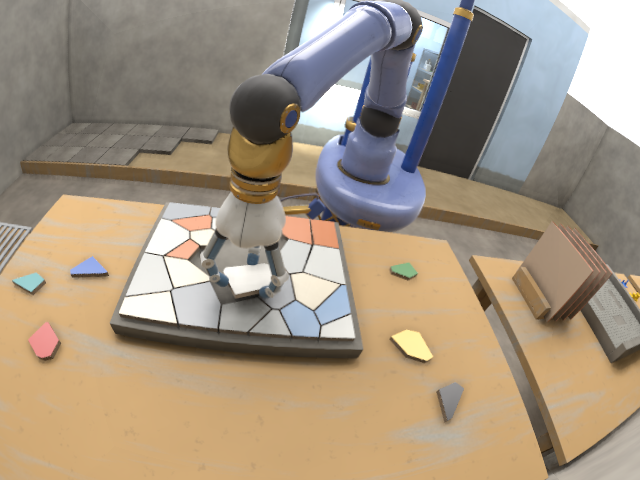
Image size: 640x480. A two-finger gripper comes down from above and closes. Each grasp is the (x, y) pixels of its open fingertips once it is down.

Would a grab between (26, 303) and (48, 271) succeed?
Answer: Yes

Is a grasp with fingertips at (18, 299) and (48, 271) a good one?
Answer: Yes

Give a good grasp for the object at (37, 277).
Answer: [[19, 293], [38, 271]]

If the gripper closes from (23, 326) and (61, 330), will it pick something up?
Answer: No

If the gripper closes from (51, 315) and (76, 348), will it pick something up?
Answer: No

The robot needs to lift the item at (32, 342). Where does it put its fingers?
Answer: [[25, 341], [65, 346]]

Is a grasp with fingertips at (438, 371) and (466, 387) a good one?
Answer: No

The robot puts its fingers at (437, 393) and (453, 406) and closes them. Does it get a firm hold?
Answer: No

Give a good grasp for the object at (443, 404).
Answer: [[430, 390], [460, 409]]

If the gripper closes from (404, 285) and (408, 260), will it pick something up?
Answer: Yes

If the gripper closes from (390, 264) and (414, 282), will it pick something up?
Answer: Yes

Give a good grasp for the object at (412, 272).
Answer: [[395, 264], [411, 283]]

